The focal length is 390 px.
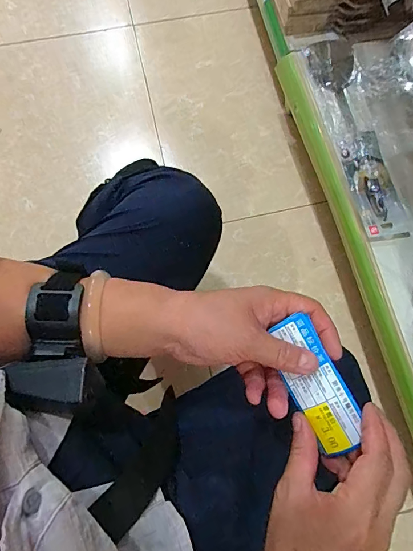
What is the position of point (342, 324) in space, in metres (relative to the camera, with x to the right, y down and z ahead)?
(0.272, 0.097, 0.764)

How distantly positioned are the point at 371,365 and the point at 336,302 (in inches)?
5.39

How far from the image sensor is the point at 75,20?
3.311 ft

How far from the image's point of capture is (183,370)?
489 mm

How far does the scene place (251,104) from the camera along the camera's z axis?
0.91m

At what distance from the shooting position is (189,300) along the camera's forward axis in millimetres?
281

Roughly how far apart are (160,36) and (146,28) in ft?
0.13

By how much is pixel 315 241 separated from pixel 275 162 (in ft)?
0.69

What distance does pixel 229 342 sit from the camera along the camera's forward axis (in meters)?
0.26

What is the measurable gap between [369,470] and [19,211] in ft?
2.73

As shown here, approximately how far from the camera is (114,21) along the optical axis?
0.99 meters

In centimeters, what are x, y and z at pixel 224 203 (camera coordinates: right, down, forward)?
(4.1, -15.7, 84.5)

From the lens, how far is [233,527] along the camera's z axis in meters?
0.32

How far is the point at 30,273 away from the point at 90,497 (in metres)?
0.16

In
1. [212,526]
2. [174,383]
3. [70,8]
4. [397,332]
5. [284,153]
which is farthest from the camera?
[70,8]

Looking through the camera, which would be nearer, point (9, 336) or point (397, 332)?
point (9, 336)

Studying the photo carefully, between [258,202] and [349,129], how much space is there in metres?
0.25

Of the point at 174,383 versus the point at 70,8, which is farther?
the point at 70,8

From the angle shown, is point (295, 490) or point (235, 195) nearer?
point (295, 490)

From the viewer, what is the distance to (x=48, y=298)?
0.28m

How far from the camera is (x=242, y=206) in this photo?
33.20 inches

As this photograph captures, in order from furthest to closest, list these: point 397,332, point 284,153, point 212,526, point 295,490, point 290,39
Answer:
point 284,153
point 290,39
point 397,332
point 212,526
point 295,490

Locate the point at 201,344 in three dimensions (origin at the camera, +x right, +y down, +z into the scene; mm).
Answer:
(-3, 47, 268)
